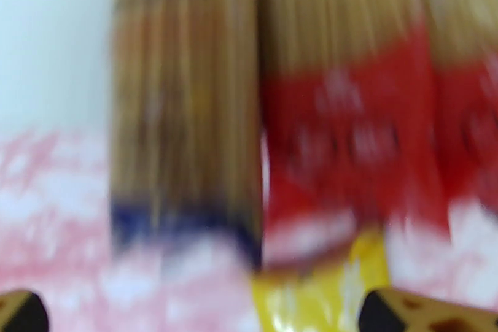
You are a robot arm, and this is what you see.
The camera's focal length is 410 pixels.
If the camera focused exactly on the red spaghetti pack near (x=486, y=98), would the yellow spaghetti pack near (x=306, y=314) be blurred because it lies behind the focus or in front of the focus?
Behind the focus.
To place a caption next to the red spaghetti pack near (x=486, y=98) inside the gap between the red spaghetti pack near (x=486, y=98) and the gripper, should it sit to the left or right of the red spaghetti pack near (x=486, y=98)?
Left.
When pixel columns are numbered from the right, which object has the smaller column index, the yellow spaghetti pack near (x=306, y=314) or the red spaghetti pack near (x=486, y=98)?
The red spaghetti pack.
